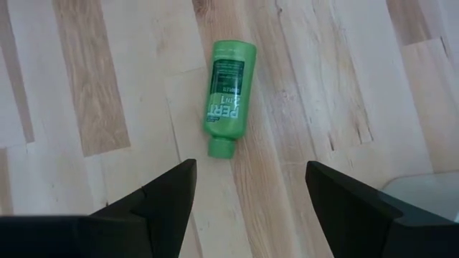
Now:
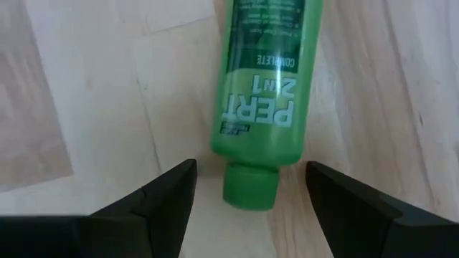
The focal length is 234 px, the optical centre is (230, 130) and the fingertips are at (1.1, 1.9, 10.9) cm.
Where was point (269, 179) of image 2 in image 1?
[230, 143]
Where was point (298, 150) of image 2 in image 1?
[243, 129]
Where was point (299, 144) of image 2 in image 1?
[243, 127]
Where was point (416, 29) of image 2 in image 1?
[306, 75]
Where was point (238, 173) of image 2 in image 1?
[215, 140]
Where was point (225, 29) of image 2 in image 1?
[210, 74]
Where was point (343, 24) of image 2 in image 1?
[270, 72]
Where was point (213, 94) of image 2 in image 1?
[204, 105]
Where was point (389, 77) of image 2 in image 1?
[293, 97]
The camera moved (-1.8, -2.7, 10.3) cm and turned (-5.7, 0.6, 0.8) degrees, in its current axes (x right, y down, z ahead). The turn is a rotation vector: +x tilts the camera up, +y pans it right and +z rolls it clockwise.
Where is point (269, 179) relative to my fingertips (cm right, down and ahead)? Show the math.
Same point in image 1: (230, 143)
Lens distortion: small
With the camera's turn undone = (230, 143) rotated by (5.7, -0.6, -0.8) degrees = (228, 120)
Shift in y = 120 - 179 = -59 px
Pixels from centre = 120 - 130 = -10 px
Depth = (focal length * move down - pixels from centre * move ahead) / shift = (234 * (-2.7) - (-10) * 10.3) / (-59) = (-631.8 - (-103)) / (-59) = -528.8 / (-59) = 9.0 cm
Right of the camera = (x - centre x) * depth / focal length = (269 - 230) * 9.0 / 234 = 1.5 cm
Down from the camera = (y - centre y) * depth / focal length = (179 - 130) * 9.0 / 234 = 1.9 cm
Offset = (right, down, depth) - fingertips = (1.5, 1.9, 9.0) - (1.1, 1.9, 10.9) = (0.4, 0.0, -1.9) cm
If I closed now, would that point be between the fingertips? yes
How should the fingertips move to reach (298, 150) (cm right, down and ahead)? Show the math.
Same point in image 1: (243, 129)
Lens distortion: small
With the camera's turn undone = (243, 129) rotated by (5.7, -0.6, -0.8) degrees = (240, 105)
Shift in x = 240 - 298 = -58 px
Pixels from centre = 240 - 230 = 10 px
Depth = (focal length * move right - pixels from centre * move ahead) / shift = (234 * (-1.8) - 10 * 10.3) / (-58) = (-421.2 - 103) / (-58) = -524.2 / (-58) = 9.0 cm
Right of the camera = (x - centre x) * depth / focal length = (298 - 230) * 9.0 / 234 = 2.6 cm
Down from the camera = (y - centre y) * depth / focal length = (150 - 130) * 9.0 / 234 = 0.8 cm
Offset = (right, down, depth) - fingertips = (2.6, 0.8, 9.0) - (1.1, 1.9, 10.9) = (1.5, -1.1, -1.9) cm
If I closed now, would that point be between the fingertips? maybe
